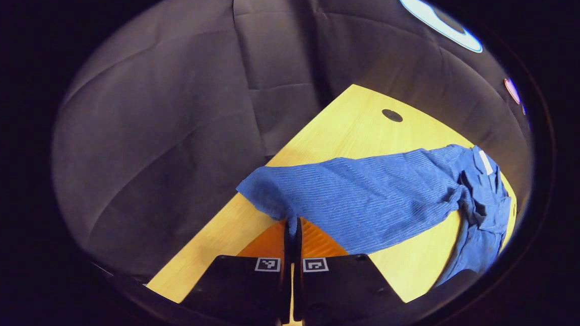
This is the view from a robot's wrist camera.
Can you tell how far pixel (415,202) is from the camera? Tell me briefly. From the viewpoint of this photo, pixel (415,202) is 15.1 cm away.
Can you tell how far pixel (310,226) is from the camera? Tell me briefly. From the viewpoint of this photo, pixel (310,226) is 11.8 cm away.
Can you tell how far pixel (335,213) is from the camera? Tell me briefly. From the viewpoint of this photo, pixel (335,213) is 15.7 cm away.
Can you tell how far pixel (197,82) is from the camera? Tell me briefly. From the viewpoint of this photo, pixel (197,82) is 32.1 cm away.
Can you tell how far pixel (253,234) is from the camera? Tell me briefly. From the viewpoint of this photo, pixel (253,234) is 14.9 cm away.
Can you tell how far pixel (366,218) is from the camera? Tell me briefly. From the viewpoint of this photo, pixel (366,218) is 15.1 cm away.
